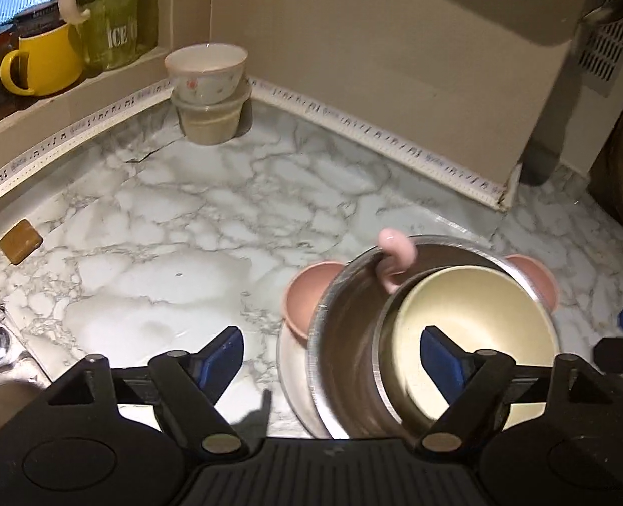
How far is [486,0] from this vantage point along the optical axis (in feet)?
0.938

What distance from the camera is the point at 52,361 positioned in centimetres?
27.7

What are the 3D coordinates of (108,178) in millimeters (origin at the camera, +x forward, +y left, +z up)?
(448, 276, 99)

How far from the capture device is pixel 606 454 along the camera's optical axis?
4.4 cm

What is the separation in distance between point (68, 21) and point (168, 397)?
44.3 centimetres

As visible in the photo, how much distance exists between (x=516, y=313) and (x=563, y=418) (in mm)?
187

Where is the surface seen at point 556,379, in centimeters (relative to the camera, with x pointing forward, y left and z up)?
(7.4, -6.0, -3.2)

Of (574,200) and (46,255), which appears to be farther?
(574,200)

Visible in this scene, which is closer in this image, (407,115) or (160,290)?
(160,290)

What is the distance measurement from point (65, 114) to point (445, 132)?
477 millimetres

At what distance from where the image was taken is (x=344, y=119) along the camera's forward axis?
1.582 feet

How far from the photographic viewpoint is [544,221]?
0.503 m

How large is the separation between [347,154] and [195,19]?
1.040 feet

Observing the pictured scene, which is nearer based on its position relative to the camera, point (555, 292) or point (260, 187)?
point (555, 292)

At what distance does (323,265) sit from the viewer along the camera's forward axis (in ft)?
1.013

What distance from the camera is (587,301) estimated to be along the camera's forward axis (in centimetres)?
40.3

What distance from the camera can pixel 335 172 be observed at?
0.505 meters

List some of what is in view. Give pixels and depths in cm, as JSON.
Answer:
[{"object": "pink handle", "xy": [397, 256], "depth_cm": 24.4}, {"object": "steel bowl", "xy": [352, 346], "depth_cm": 23.8}, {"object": "cream bowl", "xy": [477, 336], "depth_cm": 24.3}, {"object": "white plate", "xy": [294, 381], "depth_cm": 27.7}, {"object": "yellow mug", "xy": [43, 57], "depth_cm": 31.2}, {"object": "marble counter", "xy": [186, 230], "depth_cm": 40.4}]
